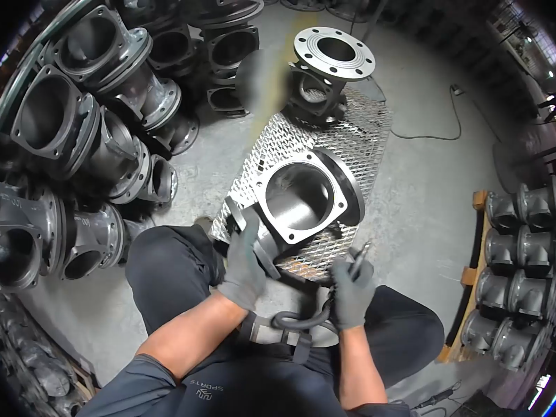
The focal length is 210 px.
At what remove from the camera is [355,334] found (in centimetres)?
32.2

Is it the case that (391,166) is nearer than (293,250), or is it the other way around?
(293,250)

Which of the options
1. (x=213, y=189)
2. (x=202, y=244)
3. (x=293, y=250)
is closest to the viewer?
(x=202, y=244)

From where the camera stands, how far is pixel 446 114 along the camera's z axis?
988 mm

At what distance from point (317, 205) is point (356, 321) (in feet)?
1.16

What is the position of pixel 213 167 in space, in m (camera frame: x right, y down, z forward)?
(-0.260, -0.164, 0.820)

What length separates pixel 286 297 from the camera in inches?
29.49

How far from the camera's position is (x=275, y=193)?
1.668ft

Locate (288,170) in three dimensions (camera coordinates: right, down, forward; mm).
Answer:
(22, -81, 452)

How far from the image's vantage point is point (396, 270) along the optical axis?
0.81 m

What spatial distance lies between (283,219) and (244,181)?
0.545 feet

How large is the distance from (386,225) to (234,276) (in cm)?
74.2

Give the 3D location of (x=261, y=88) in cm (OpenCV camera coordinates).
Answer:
(-8.2, -56.0, 87.7)

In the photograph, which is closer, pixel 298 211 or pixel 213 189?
pixel 298 211

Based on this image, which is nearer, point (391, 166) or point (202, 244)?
point (202, 244)

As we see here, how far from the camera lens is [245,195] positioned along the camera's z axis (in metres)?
0.60

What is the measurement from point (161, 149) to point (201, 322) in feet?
2.34

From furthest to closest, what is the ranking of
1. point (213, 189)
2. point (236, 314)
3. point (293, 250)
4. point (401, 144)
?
point (401, 144) > point (213, 189) > point (293, 250) > point (236, 314)

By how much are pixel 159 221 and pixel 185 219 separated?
0.383 ft

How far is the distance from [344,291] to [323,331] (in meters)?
0.48

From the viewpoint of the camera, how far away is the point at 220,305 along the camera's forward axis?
307 millimetres

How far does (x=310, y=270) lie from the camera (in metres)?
0.59

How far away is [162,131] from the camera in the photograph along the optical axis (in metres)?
0.65
